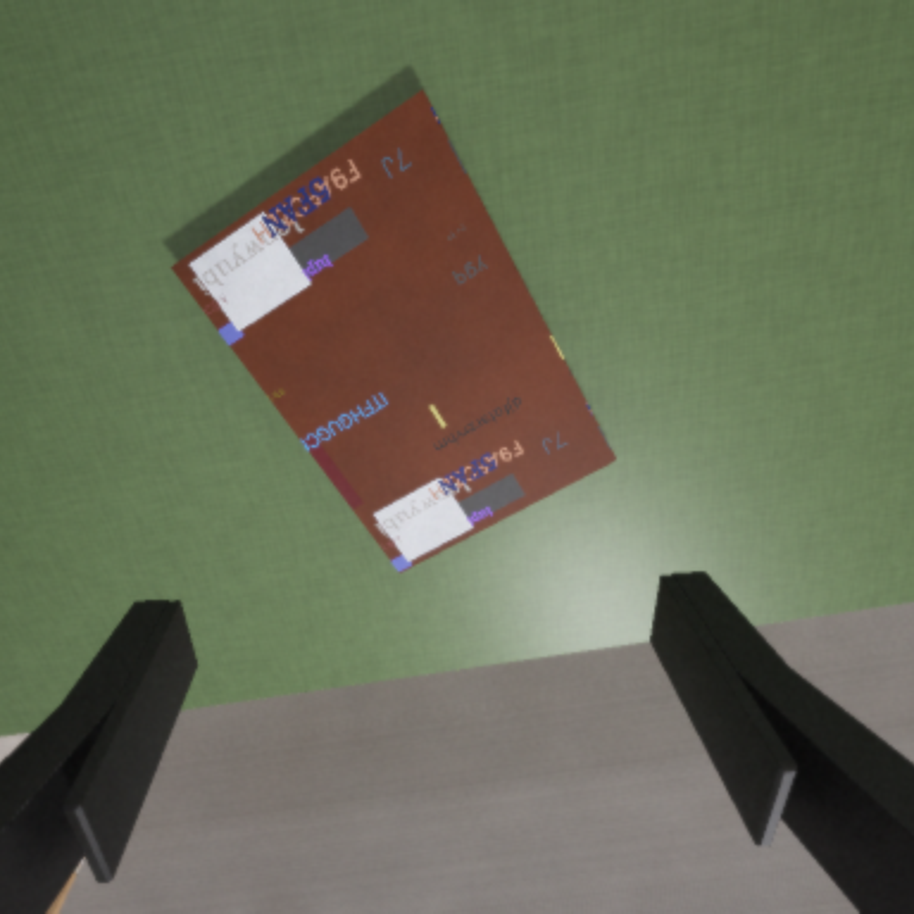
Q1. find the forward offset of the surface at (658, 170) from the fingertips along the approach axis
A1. 21.0 centimeters

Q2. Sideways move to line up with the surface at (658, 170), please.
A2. Right by 11.2 centimeters

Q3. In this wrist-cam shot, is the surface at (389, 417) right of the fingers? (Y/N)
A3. N

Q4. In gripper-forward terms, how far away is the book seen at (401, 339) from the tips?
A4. 19.9 centimeters

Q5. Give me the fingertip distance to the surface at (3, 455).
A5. 30.9 centimeters

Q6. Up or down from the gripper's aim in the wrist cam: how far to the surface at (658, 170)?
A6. Up by 7.2 centimeters

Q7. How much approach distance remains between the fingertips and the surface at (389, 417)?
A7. 19.7 centimeters

